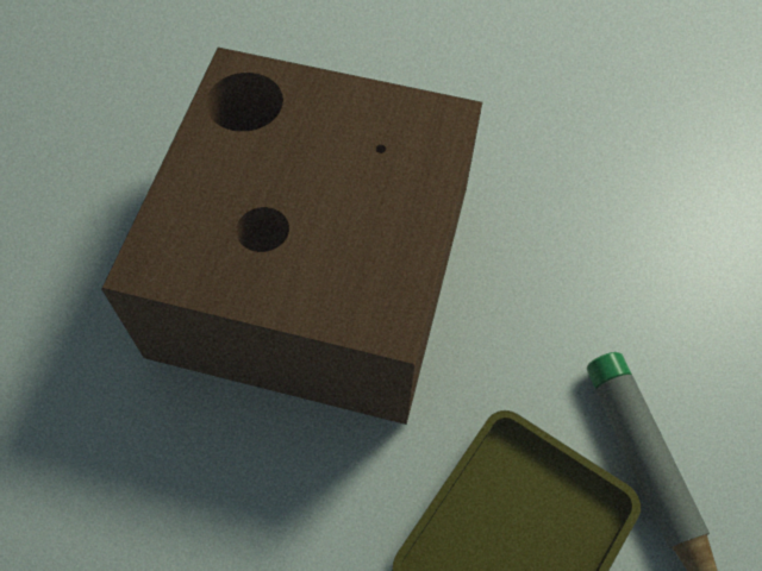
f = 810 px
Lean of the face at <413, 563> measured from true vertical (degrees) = 90 deg
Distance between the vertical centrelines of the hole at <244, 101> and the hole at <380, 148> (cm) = 6.3 cm
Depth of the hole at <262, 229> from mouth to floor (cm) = 1.8 cm
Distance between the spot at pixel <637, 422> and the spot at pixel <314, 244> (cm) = 15.0 cm
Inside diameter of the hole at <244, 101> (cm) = 3.3 cm
